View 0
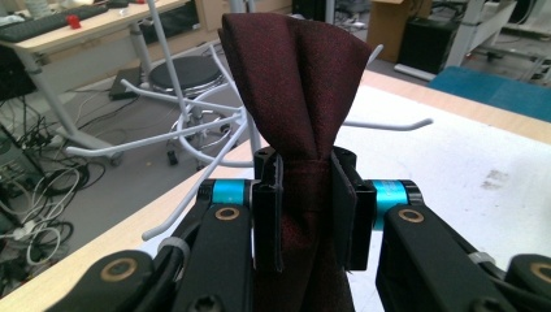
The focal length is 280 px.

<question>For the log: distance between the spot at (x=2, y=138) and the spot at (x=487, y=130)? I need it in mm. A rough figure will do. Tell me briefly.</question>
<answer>Looks like 1660 mm.</answer>
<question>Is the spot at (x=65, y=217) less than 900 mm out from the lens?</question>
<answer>Nope</answer>
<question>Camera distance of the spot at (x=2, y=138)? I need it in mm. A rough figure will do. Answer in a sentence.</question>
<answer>The camera is 1169 mm from the spot at (x=2, y=138).</answer>
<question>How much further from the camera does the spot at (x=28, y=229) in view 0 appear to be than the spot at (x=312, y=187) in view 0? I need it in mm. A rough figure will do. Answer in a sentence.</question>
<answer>The gap is 1099 mm.</answer>
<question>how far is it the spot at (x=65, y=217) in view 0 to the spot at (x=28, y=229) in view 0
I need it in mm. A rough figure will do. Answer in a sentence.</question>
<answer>My estimate is 132 mm.</answer>
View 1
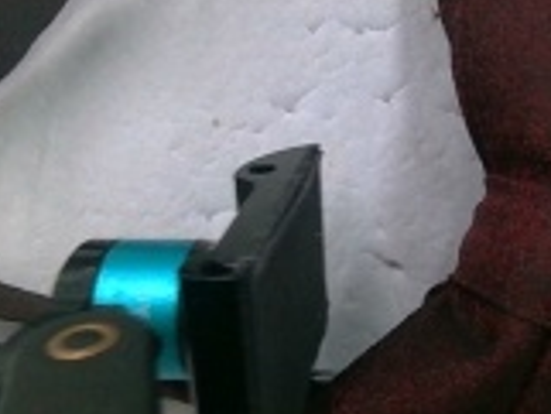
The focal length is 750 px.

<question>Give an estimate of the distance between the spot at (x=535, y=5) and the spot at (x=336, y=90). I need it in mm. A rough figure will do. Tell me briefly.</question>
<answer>About 37 mm.</answer>
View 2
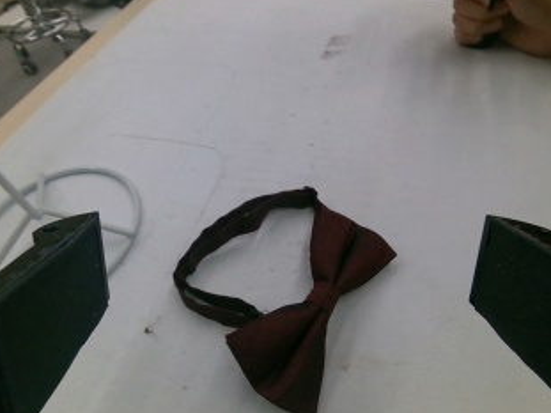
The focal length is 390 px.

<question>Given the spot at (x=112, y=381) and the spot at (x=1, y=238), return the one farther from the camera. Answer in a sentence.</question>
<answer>That's the spot at (x=1, y=238).</answer>
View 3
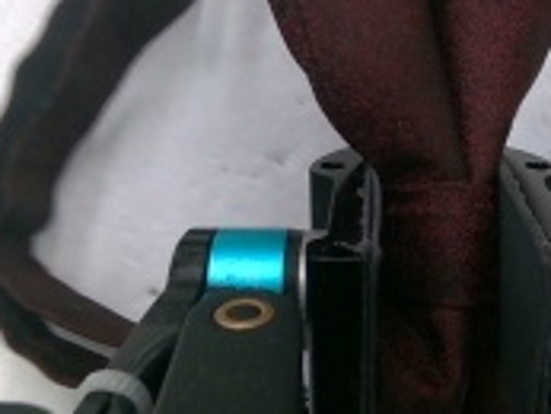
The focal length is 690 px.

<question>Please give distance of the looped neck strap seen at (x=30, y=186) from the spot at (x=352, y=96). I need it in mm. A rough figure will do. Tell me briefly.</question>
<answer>approx 80 mm</answer>
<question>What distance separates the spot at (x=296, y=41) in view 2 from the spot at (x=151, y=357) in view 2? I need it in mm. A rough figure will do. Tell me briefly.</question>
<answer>Just about 370 mm.</answer>
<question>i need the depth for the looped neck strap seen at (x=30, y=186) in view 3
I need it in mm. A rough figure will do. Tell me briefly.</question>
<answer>147 mm.</answer>
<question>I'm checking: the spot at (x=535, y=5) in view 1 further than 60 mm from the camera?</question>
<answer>Yep</answer>
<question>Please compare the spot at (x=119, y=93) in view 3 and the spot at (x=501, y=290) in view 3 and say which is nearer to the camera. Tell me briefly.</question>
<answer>The spot at (x=501, y=290) in view 3.</answer>
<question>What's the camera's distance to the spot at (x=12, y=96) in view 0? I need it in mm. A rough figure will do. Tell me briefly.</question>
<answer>Roughly 1952 mm.</answer>
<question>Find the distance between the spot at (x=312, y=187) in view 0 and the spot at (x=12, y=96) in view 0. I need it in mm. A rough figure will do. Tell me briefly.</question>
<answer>Around 2652 mm, point to point.</answer>
